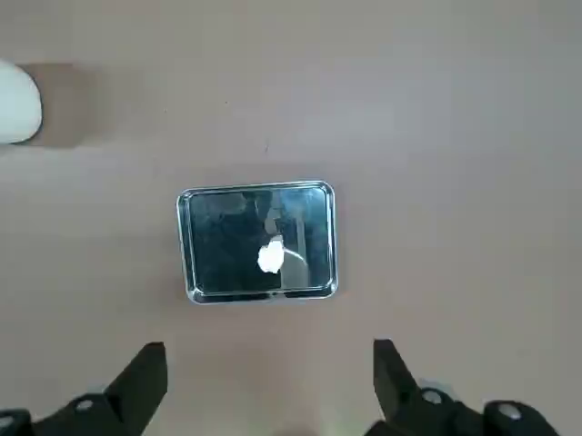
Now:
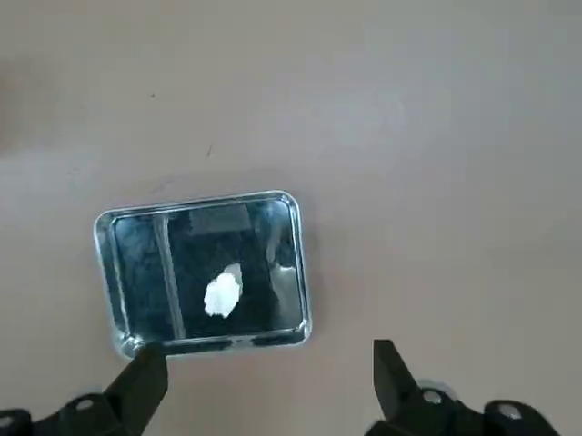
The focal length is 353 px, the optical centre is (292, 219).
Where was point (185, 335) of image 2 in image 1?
[240, 287]
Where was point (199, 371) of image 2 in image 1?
[248, 317]
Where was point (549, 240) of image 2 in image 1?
[515, 225]
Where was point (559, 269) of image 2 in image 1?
[521, 247]
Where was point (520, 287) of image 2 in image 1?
[492, 259]
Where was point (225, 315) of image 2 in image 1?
[274, 272]
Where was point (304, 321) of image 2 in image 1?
[331, 279]
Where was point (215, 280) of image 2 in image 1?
[266, 246]
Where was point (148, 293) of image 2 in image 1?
[212, 255]
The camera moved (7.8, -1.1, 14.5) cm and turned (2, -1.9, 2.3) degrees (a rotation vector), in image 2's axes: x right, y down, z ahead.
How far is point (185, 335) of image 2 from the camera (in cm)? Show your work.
Same point in image 1: (240, 287)
Lens distortion: small
Corrected for the turn = (240, 287) rotated by (-2, 1.9, -2.3) degrees = (255, 301)
Disparity in x = 255 - 185 = 70 px
Pixels from centre = 255 - 292 = -37 px
Depth = (focal length · move right - pixels from centre · move ahead) / disparity = (353 · 7.8 - (-37) · 14.5) / 70 = (2753.4 - (-536.5)) / 70 = 3289.9 / 70 = 47.0 cm
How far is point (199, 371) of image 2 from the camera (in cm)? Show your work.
Same point in image 1: (248, 317)
Lens distortion: small
Corrected for the turn = (248, 317) rotated by (-2, 1.9, -2.3) degrees = (264, 332)
Disparity in x = 264 - 199 = 65 px
Pixels from centre = 264 - 292 = -28 px
Depth = (focal length · move right - pixels from centre · move ahead) / disparity = (353 · 7.8 - (-28) · 14.5) / 65 = (2753.4 - (-406)) / 65 = 3159.4 / 65 = 48.6 cm
